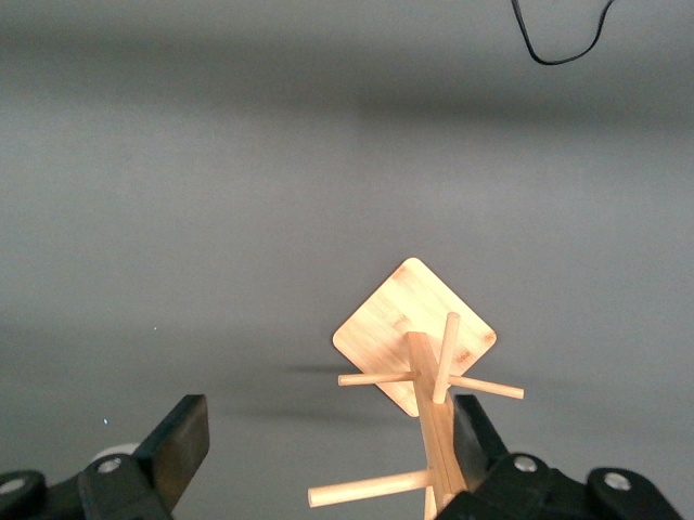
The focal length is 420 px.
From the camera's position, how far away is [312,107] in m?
0.553

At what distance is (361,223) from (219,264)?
203 mm

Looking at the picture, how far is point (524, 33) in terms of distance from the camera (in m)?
0.530

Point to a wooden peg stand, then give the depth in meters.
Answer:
[418, 341], 0.509 meters

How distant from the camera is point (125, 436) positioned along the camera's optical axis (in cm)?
60.3

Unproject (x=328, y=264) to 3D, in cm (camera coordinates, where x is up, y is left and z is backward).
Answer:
(-0.4, 3.0, -56.8)

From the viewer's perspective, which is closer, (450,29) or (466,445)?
(466,445)

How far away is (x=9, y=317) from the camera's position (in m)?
0.599

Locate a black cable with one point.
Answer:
[551, 63]

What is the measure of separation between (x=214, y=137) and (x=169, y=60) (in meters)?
0.119

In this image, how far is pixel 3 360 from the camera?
1.982 ft

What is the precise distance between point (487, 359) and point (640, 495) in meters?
0.497

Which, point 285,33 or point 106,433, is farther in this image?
point 106,433

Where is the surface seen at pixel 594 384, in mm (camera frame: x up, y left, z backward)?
(-165, -330, -561)

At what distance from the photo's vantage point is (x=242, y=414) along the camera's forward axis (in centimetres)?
59.1

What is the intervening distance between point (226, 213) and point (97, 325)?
0.815ft

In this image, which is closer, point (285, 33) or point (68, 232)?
point (285, 33)

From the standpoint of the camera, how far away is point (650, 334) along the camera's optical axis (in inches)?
21.75

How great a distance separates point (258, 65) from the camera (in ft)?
1.815
